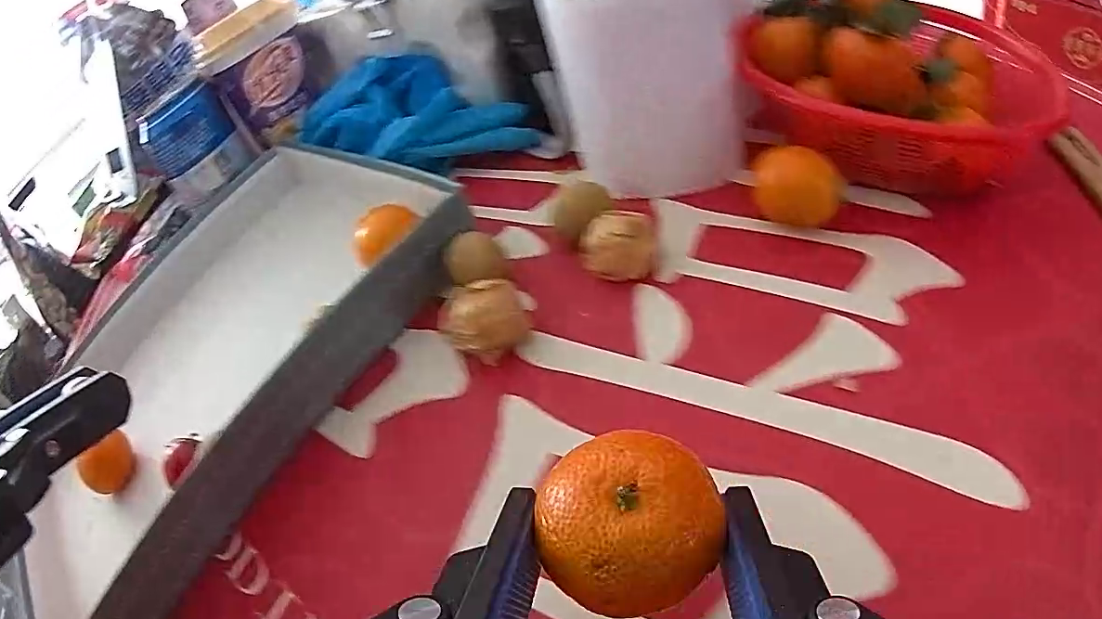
Which side should I shove the tray at (272,426) from, right or left, so it slides out of the frame across the closer side edge? Answer: right
Going from the bottom of the image toward the top, which do you get to later: the tangerine at (629,522) or the paper roll? Answer: the paper roll
After exchanging the two side halves of this picture, would the left half contain the loose orange at (797,185)? Answer: yes
To push the loose orange at (797,185) off the nearer of the photo's left and right edges, which side of it do I poke, left or right? Answer: left
Treated as a south-up map, would the paper roll lie to the north of the tangerine at (629,522)? Answer: no
